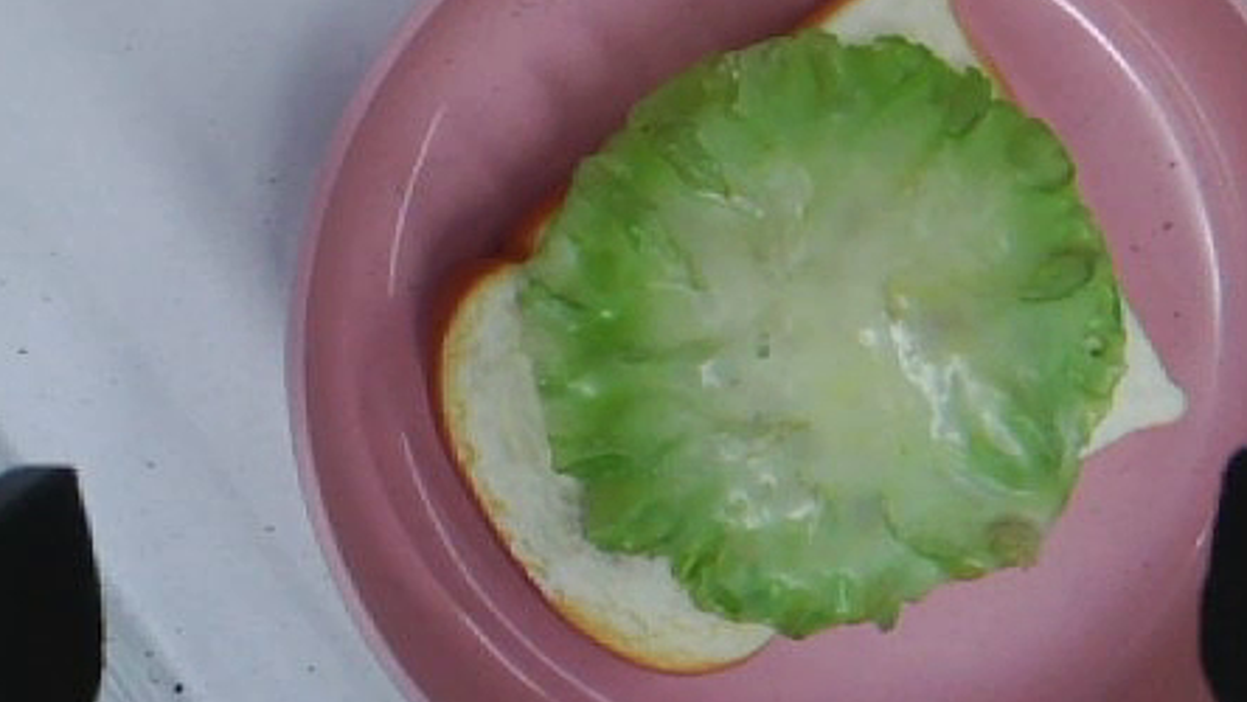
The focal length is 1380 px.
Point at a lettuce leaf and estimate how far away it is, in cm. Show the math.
Pixel: (824, 327)
Edge pixels: (553, 449), (1088, 214)
Size in pixels = √((1088 − 553)² + (449 − 214)²) = 584 px
Physical size ≈ 11.4 cm
Distance from the camera = focal length × physical size ÷ size in pixels = 1380 × 11.4 ÷ 584 = 26.9 cm
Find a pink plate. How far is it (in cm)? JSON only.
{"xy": [363, 226], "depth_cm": 27.1}
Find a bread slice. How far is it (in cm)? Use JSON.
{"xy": [495, 425], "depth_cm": 26.4}
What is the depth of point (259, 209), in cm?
28.3
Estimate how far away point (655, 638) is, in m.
0.270
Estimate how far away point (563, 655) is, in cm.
28.0
